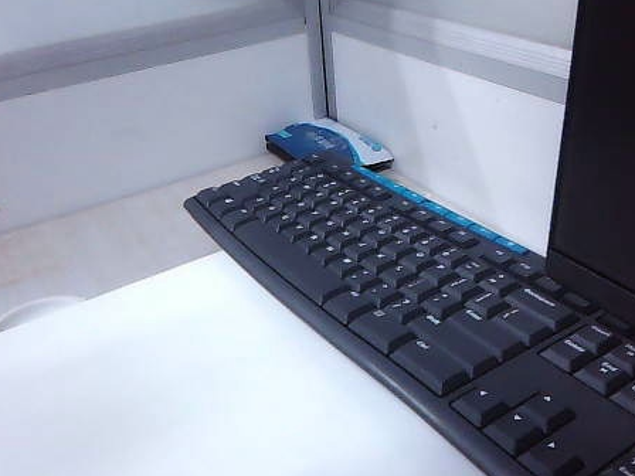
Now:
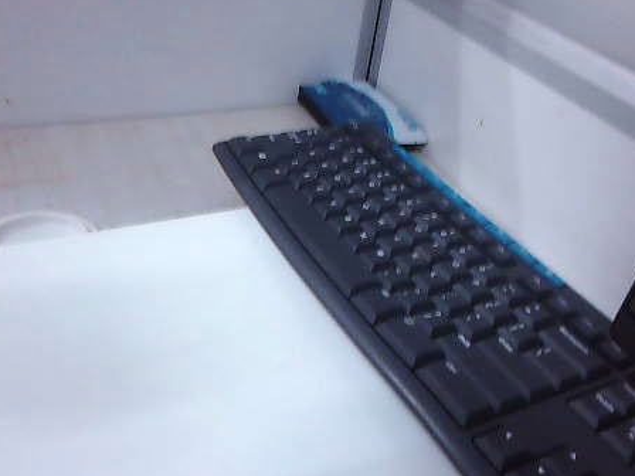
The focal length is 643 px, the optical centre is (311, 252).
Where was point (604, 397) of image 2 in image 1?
[573, 341]
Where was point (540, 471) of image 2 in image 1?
[517, 418]
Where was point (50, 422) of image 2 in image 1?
[59, 474]
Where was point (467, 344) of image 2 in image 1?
[436, 322]
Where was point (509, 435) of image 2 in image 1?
[484, 393]
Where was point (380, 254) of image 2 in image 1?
[347, 261]
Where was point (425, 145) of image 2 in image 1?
[392, 160]
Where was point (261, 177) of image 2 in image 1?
[230, 219]
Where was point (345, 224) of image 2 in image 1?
[312, 243]
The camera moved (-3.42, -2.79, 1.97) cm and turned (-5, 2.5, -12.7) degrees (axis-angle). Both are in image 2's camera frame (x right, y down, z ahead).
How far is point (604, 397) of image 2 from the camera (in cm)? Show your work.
Match in image 1: (573, 341)
Lens distortion: small
Corrected for the turn = (573, 341) rotated by (5, -2.5, 12.7) degrees = (519, 335)
Shift in x = 519 - 604 = -85 px
Pixels from centre = 519 - 311 = 208 px
Depth = (focal length * move right - pixels from centre * move ahead) / shift = (643 * (-3.42) - 208 * 1.97) / (-85) = (-2199.06 - 409.76) / (-85) = -2608.82 / (-85) = 30.7 cm
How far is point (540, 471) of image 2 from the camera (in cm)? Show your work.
Match in image 1: (517, 418)
Lens distortion: small
Corrected for the turn = (517, 418) rotated by (5, -2.5, 12.7) degrees = (449, 395)
Shift in x = 449 - 540 = -91 px
Pixels from centre = 449 - 311 = 138 px
Depth = (focal length * move right - pixels from centre * move ahead) / shift = (643 * (-3.42) - 138 * 1.97) / (-91) = (-2199.06 - 271.86) / (-91) = -2470.92 / (-91) = 27.2 cm
